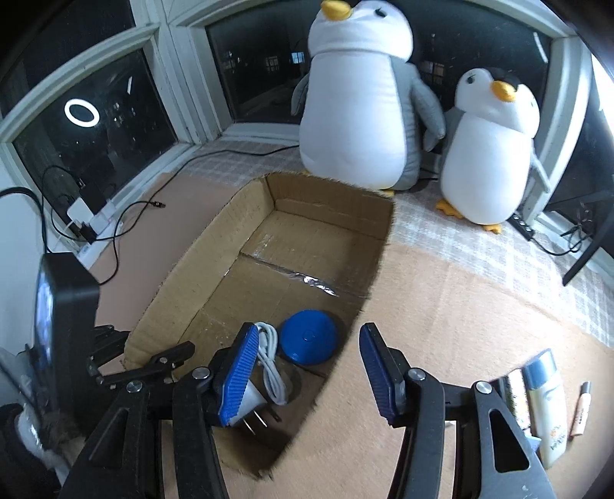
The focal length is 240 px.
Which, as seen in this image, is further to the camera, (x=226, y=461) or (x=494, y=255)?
(x=494, y=255)

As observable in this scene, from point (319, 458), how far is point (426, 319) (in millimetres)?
165

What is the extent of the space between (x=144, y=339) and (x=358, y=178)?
30.5 centimetres

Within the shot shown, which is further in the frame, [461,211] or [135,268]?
[135,268]

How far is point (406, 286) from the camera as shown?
9.19 inches

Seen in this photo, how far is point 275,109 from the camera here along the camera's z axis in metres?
0.435

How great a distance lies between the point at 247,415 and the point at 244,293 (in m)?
0.128

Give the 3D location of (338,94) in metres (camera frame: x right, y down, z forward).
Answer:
(0.034, -0.197, 0.218)

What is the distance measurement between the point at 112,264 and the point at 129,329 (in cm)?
15.9

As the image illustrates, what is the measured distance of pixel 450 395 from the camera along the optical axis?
0.062 metres

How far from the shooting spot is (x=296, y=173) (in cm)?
25.5

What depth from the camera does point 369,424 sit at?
6.49 inches

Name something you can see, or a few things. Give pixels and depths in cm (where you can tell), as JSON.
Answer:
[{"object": "coiled white cable", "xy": [271, 369]}, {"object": "open cardboard box", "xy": [184, 268], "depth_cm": 21.2}, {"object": "white charger block", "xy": [250, 407], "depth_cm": 15.8}, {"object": "round blue tape measure", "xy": [309, 342], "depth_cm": 19.5}, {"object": "lip balm", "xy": [581, 409]}, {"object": "white tube", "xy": [549, 407]}]

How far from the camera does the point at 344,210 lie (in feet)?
0.864

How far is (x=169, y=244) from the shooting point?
1.037 feet

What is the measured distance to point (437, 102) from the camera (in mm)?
203

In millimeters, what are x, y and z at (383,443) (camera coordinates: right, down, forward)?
(64, 150, 153)

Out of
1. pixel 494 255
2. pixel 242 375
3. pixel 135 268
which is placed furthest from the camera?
pixel 135 268
